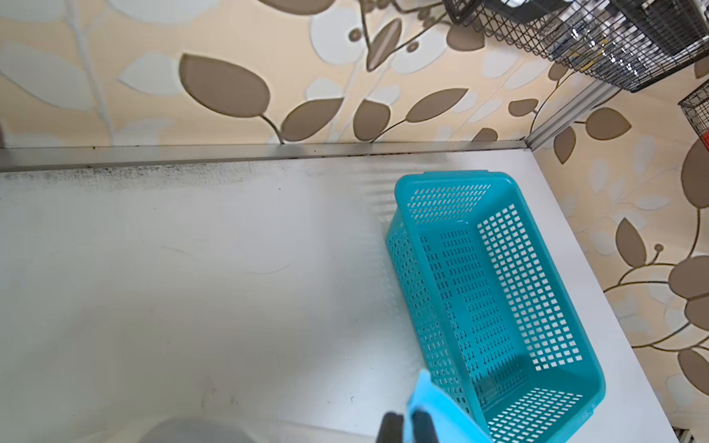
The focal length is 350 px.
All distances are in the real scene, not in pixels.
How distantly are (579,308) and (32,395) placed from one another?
2.654 feet

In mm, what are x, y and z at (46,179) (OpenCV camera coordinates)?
(-295, -37, 391)

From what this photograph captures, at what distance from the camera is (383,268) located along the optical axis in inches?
19.85

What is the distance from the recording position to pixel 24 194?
0.378m

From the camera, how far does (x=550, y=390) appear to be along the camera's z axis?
0.485 meters

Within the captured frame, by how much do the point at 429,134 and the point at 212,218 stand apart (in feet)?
1.376

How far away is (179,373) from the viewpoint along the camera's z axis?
1.177 ft

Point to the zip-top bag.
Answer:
(320, 441)

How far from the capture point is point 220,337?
15.19 inches

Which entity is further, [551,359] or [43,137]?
[551,359]

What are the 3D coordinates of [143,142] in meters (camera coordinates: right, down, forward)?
(-0.242, -0.086, 0.455)

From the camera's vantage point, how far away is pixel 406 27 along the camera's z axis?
0.425 meters

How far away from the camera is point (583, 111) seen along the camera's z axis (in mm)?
770

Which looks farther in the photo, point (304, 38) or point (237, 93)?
point (237, 93)

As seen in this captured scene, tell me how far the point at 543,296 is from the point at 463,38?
0.384 meters

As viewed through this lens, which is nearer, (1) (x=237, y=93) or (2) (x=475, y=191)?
(1) (x=237, y=93)

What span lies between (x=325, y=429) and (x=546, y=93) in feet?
2.353

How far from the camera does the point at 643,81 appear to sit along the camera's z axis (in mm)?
368
